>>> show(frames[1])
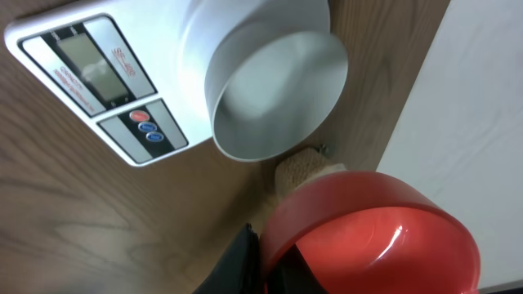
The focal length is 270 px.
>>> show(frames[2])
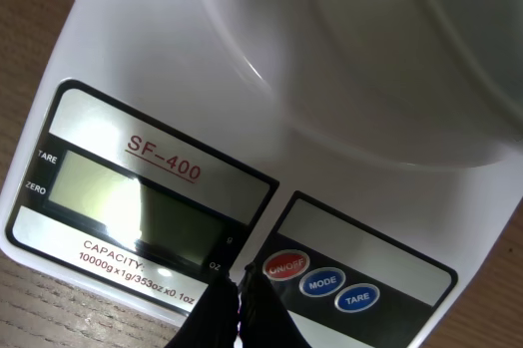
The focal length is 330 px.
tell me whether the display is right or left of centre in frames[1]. left
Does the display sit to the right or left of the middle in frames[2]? left
